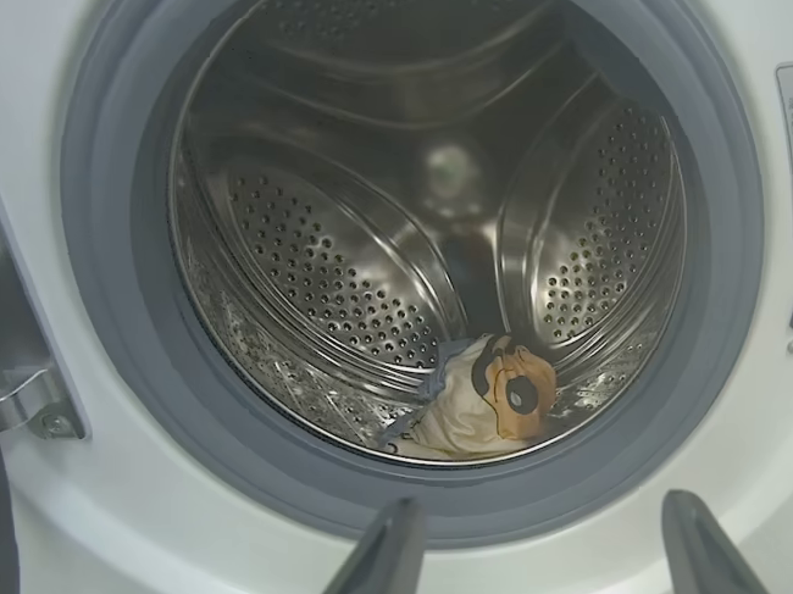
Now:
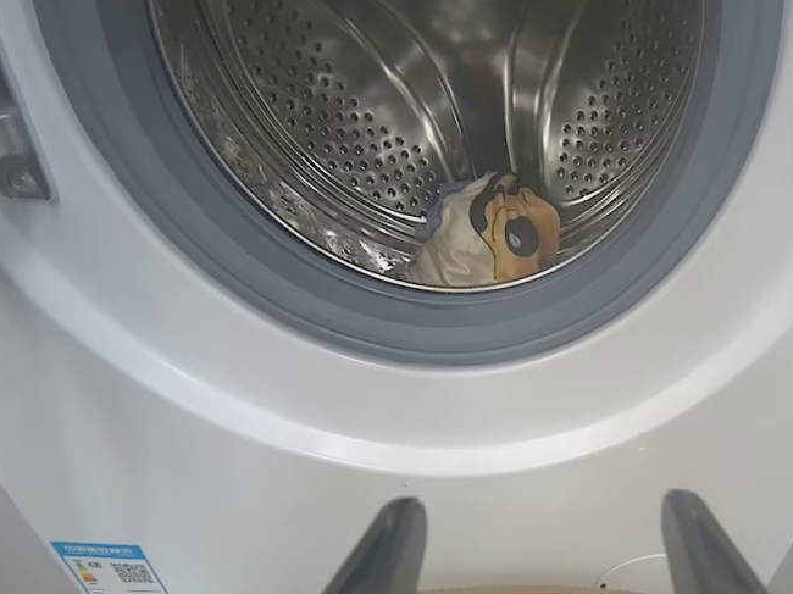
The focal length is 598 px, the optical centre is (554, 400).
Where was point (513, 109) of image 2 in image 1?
[502, 272]
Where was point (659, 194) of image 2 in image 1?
[662, 382]
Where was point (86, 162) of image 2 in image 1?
[120, 401]
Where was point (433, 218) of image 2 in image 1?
[435, 379]
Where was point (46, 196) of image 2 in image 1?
[81, 435]
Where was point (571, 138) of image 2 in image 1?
[556, 288]
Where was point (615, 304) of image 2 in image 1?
[627, 481]
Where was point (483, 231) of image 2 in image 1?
[486, 393]
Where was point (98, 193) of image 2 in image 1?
[131, 426]
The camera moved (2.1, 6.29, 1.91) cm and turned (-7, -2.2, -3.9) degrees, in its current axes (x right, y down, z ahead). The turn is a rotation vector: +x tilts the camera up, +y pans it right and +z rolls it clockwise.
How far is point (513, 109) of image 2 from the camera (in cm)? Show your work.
Same point in image 1: (502, 272)
Lens distortion: small
With the camera's turn undone = (502, 272) rotated by (7, 2.2, 3.9) degrees = (535, 191)
Parallax in y = 191 - 109 = 82 px
Pixels from centre = 191 - 400 = -209 px
Depth = (focal length * move down - pixels from centre * move ahead) / parallax = (598 * 6.29 - (-209) * 1.91) / 82 = (3761.42 - (-399.19)) / 82 = 4160.61 / 82 = 50.7 cm
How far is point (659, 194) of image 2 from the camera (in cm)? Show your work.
Same point in image 1: (662, 382)
Lens distortion: small
With the camera's turn undone = (662, 382) rotated by (7, 2.2, 3.9) degrees = (691, 316)
Parallax in y = 316 - 194 = 122 px
Pixels from centre = 316 - 400 = -84 px
Depth = (focal length * move down - pixels from centre * move ahead) / parallax = (598 * 6.29 - (-84) * 1.91) / 122 = (3761.42 - (-160.44)) / 122 = 3921.86 / 122 = 32.1 cm
